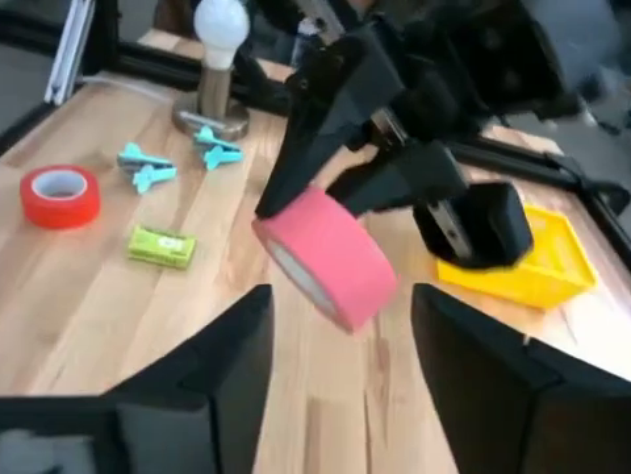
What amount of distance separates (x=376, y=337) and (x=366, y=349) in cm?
1.7

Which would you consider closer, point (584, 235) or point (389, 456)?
point (389, 456)

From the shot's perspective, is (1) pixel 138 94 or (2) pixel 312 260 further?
(1) pixel 138 94

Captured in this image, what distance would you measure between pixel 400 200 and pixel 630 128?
4.547 meters

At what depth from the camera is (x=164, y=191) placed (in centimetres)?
42.8

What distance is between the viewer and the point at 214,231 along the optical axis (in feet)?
1.331

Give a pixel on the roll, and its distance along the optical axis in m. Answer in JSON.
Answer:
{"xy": [329, 269], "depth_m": 0.145}

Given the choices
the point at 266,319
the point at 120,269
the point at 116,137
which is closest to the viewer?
the point at 266,319

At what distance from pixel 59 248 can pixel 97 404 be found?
364 millimetres

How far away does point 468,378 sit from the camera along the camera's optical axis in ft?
0.258

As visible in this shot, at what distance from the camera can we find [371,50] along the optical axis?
16.6 cm

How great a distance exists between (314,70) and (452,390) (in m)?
0.145

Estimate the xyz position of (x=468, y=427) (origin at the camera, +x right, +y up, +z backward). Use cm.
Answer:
(2.8, -3.5, -7.9)

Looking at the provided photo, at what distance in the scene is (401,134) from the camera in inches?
8.01

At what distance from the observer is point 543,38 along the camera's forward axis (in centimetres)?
15.2

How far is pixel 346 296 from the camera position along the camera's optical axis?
0.482 ft

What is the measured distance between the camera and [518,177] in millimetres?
655

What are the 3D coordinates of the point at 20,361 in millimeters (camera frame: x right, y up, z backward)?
(-191, -80, -273)
